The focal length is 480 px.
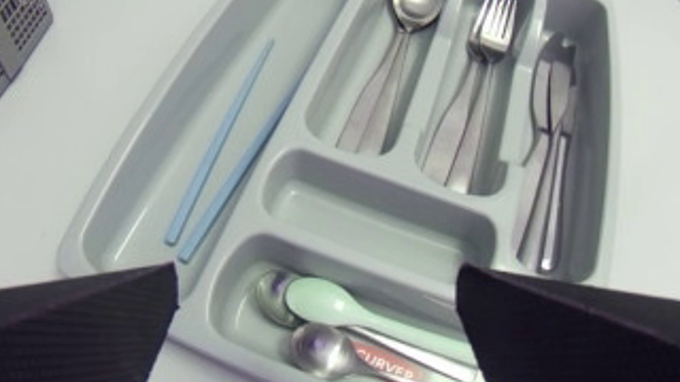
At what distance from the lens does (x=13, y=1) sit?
0.974 ft

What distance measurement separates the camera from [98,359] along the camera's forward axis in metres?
0.070

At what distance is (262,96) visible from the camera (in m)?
0.331

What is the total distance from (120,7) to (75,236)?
0.239m

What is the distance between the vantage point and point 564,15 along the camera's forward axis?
364mm

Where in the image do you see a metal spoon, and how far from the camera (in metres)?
(317, 351), 0.235 metres

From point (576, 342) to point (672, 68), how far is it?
0.468 meters

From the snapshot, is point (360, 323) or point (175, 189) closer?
point (360, 323)

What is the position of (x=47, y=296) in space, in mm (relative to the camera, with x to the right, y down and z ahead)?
(-43, 17, 62)

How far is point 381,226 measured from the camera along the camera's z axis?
0.278 metres

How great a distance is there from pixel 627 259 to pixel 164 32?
39.1cm

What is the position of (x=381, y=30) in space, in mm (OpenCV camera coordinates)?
(34, -127, 368)

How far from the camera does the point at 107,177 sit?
24.8 centimetres

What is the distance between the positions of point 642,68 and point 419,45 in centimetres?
22.9

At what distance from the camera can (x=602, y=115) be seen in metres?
0.294

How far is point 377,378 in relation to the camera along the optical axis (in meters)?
0.243

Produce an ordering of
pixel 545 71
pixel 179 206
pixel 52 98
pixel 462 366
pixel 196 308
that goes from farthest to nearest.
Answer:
pixel 545 71, pixel 52 98, pixel 179 206, pixel 462 366, pixel 196 308

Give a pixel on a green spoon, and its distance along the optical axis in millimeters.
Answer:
[324, 300], 247 millimeters

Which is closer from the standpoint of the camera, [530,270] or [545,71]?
[530,270]
